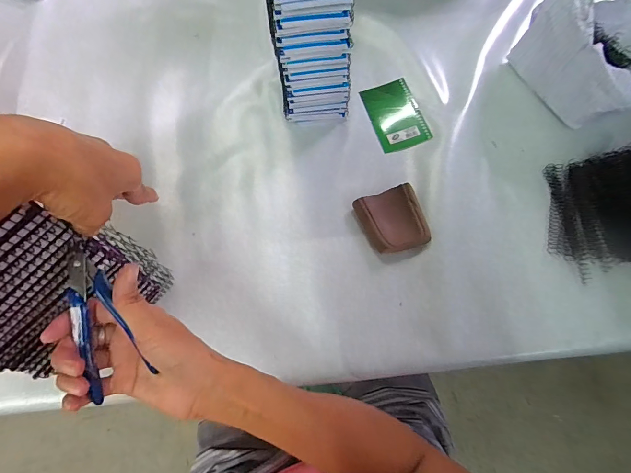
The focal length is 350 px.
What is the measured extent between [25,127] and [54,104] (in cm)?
53.8

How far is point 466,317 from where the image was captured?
0.456 meters

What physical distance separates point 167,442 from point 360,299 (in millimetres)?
1105

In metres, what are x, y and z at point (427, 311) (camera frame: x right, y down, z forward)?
(0.147, 0.099, 0.455)

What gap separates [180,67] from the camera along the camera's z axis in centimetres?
62.7

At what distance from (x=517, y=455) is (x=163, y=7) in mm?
1565

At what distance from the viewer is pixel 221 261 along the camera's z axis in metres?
0.486

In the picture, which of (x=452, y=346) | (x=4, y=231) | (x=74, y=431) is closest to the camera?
(x=4, y=231)

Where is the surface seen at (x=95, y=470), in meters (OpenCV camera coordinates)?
(-0.721, 0.767, 1.137)

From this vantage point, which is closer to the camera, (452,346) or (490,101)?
(452,346)

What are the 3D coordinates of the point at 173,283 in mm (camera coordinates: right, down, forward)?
(-192, 63, 470)

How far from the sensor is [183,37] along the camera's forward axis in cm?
65.1

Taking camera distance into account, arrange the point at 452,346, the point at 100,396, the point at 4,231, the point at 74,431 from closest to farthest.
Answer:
the point at 4,231, the point at 100,396, the point at 452,346, the point at 74,431

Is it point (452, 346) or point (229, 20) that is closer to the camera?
point (452, 346)

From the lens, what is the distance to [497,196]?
1.716ft

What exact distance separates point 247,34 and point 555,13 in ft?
1.669

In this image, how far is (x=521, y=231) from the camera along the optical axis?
50.1 cm

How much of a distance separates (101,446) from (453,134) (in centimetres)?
141.0

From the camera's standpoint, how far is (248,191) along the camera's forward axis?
0.530 m

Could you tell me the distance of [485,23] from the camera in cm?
69.2

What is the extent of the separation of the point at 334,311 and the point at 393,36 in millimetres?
526

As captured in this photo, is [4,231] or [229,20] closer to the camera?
[4,231]

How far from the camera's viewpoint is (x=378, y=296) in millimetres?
467
